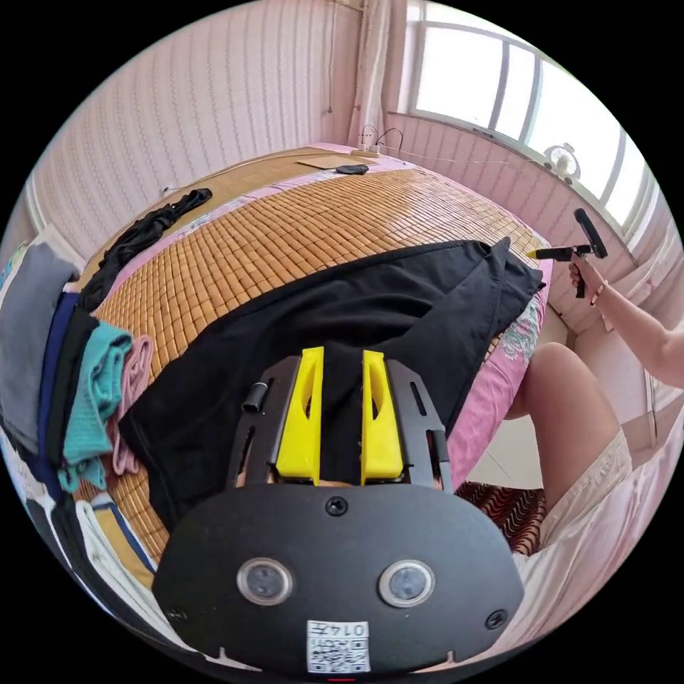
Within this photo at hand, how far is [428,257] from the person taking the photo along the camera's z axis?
438mm

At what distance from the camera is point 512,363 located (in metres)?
0.329

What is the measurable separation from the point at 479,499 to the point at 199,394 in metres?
0.706

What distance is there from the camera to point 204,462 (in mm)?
210

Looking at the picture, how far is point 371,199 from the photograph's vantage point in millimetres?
610

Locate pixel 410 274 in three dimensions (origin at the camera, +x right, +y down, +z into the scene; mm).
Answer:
(139, -159, 400)

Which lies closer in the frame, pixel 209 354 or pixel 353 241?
pixel 209 354

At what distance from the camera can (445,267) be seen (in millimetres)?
425

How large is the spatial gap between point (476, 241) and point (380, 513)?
2.292 feet

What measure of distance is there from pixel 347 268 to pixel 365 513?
0.404 metres

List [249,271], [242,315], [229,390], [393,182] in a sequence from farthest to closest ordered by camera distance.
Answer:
[393,182] > [249,271] > [242,315] > [229,390]

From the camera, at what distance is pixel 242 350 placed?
28.8 centimetres

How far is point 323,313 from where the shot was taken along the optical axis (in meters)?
0.334

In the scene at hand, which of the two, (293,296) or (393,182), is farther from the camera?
(393,182)

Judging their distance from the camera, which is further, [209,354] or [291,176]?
[291,176]

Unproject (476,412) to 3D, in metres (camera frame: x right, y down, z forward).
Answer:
(0.219, 0.105, 0.284)

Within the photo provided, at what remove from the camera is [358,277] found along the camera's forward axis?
15.23 inches

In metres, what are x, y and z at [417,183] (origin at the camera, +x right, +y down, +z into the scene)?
(0.361, -0.821, 0.755)

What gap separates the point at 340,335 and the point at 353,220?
0.414m

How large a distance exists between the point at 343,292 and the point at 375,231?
10.72 inches

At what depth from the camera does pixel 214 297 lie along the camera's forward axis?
1.243 feet

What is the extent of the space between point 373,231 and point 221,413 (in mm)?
547

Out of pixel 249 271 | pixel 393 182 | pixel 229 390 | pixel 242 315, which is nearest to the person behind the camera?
pixel 229 390
